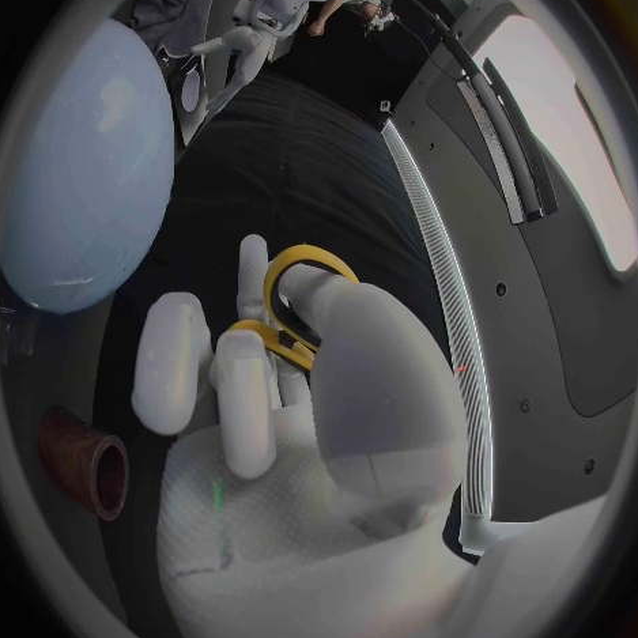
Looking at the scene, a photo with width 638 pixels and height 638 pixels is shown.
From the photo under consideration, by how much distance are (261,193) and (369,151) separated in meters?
1.461

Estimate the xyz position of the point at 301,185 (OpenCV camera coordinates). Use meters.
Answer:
(-0.096, -0.590, 0.910)

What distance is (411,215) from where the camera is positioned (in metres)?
1.548

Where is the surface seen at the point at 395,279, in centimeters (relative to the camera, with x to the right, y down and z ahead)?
(48.3, -19.9, 109.8)

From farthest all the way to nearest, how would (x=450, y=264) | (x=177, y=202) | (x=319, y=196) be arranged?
(x=450, y=264)
(x=319, y=196)
(x=177, y=202)

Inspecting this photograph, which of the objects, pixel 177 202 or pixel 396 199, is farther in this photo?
pixel 396 199

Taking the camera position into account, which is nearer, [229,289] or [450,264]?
[229,289]

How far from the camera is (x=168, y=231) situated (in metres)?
0.526

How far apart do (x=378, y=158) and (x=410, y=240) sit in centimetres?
90.8

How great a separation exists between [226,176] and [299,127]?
82.9cm

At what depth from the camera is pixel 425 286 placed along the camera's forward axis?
1284 millimetres

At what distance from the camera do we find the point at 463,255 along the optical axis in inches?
45.61

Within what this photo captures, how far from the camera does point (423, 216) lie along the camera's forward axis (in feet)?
4.941

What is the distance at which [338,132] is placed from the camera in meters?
1.396

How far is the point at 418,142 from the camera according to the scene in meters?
1.516

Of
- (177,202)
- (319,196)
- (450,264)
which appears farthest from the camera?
(450,264)

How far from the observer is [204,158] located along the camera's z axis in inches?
26.40

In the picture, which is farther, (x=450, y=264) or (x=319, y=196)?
(x=450, y=264)

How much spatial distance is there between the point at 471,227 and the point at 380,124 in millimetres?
1949

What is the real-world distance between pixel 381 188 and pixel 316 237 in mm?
988

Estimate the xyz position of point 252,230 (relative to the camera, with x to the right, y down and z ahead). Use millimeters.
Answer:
(-275, -293, 696)

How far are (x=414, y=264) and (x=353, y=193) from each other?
0.632m

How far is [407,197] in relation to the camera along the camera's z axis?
1.648 metres
